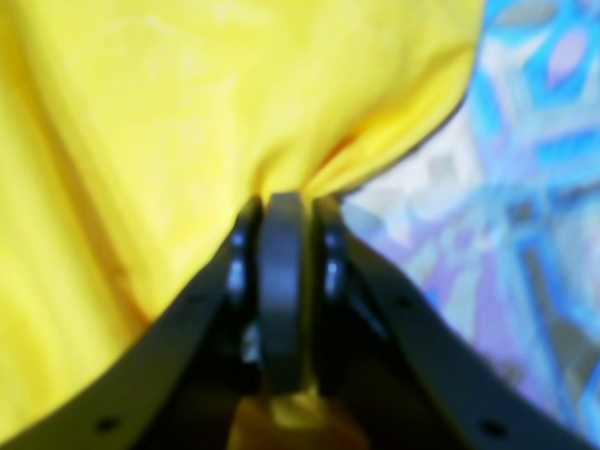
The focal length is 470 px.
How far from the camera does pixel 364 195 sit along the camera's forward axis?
0.368 ft

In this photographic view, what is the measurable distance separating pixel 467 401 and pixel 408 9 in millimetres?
94

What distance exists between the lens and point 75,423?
0.182ft

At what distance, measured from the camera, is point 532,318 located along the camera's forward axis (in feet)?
0.351

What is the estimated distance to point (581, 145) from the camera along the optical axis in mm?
112

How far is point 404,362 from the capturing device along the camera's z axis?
6.7cm

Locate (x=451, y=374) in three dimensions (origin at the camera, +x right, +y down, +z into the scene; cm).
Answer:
(2.1, 2.1, 6.4)

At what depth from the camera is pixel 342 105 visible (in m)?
0.116

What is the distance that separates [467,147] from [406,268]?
0.032m

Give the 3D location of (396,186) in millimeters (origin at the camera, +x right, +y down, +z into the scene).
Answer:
(23, -9, 112)

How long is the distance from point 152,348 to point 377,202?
0.207 feet

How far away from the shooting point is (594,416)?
104 mm

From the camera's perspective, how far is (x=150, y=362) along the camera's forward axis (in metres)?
0.068

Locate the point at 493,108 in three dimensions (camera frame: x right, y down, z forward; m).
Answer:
(0.046, -0.028, 0.113)

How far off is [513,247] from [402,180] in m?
0.030

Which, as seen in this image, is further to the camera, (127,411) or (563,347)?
(563,347)

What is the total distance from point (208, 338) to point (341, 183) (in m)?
0.054

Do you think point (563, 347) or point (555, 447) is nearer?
point (555, 447)

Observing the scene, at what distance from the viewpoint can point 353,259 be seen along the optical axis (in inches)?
3.64
